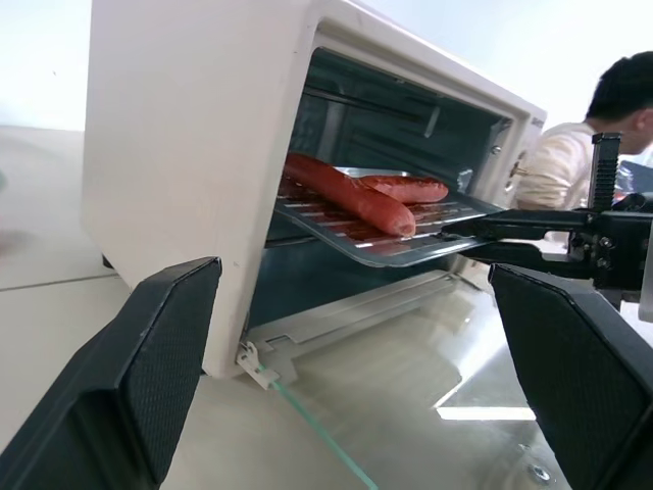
Prompt: how far apart the surface at 570,469 and the surface at 394,421
Reply in plain English.
Response: Straight-line distance, the surface at 570,469 to the surface at 394,421: 20.5 cm.

Prompt: The surface at 377,251 and the surface at 270,63: which one is nearer to the camera? Use a full sentence.
Response: Of the surface at 377,251 and the surface at 270,63, the lower depth value goes to the surface at 270,63.

Prompt: Find the distance between the surface at 570,469 and the camera. Use a full sentence.
Response: The range from the camera to the surface at 570,469 is 7.1 cm.

Prompt: Between the surface at 617,360 and the surface at 394,421, how much farther out is the latter? Use a full sentence.
Response: Seen from the camera, the surface at 394,421 lies further off than the surface at 617,360 by about 20.0 cm.

Prompt: I need to know: is the surface at 263,86 nearer the camera than the surface at 269,373 is? Reply YES or NO.
Response: YES

